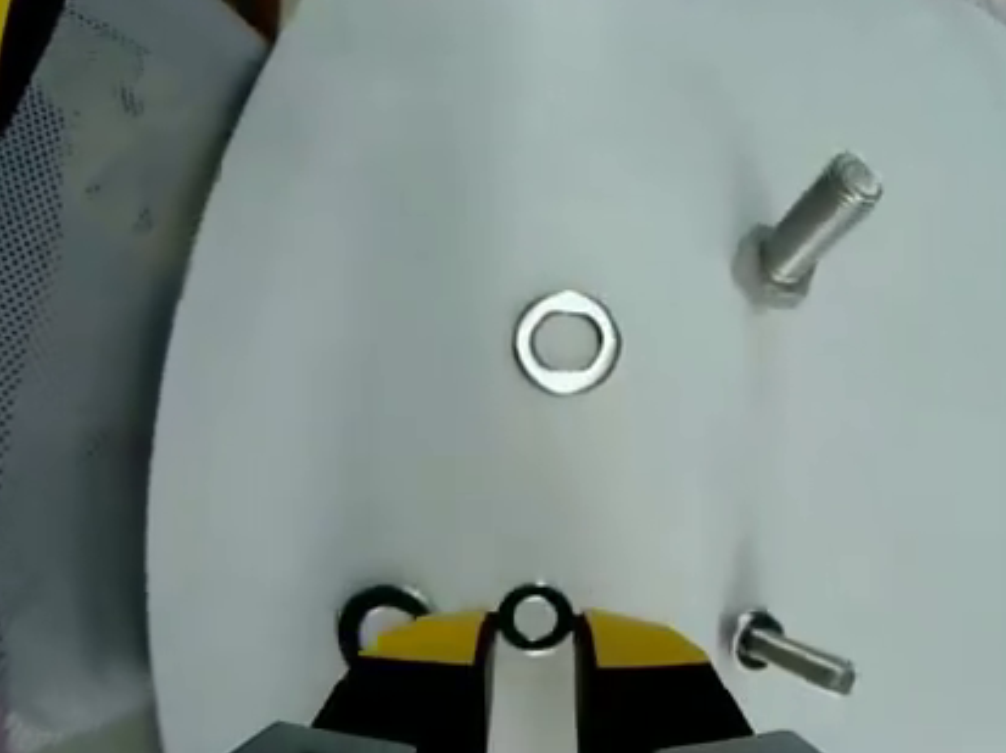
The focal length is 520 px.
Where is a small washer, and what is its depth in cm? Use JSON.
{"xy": [568, 303], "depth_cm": 17.4}
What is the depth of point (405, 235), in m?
0.18
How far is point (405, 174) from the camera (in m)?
0.19
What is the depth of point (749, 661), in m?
0.14
